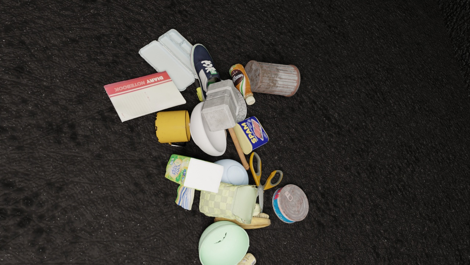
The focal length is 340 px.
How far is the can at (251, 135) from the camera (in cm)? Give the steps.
Opposite edges: (242, 121), (257, 147)
Physical size across the line of sight ≈ 11.0 cm
Size in pixels = √((257 - 242)² + (147 - 121)²) = 30 px
Depth = focal length · physical size / size in pixels = 340 · 11.0 / 30 = 124.7 cm
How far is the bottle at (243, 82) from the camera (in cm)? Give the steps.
Opposite edges: (234, 64), (252, 104)
Physical size across the line of sight ≈ 16.6 cm
Size in pixels = √((252 - 234)² + (104 - 64)²) = 44 px
Depth = focal length · physical size / size in pixels = 340 · 16.6 / 44 = 128.3 cm
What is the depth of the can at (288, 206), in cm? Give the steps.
Opposite edges: (290, 184), (290, 223)
Physical size across the line of sight ≈ 13.9 cm
Size in pixels = 223 - 184 = 39 px
Depth = focal length · physical size / size in pixels = 340 · 13.9 / 39 = 121.2 cm
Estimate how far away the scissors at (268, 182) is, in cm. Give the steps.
Opposite edges: (250, 155), (263, 207)
Physical size across the line of sight ≈ 18.7 cm
Size in pixels = √((263 - 250)² + (207 - 155)²) = 54 px
Depth = focal length · physical size / size in pixels = 340 · 18.7 / 54 = 117.7 cm
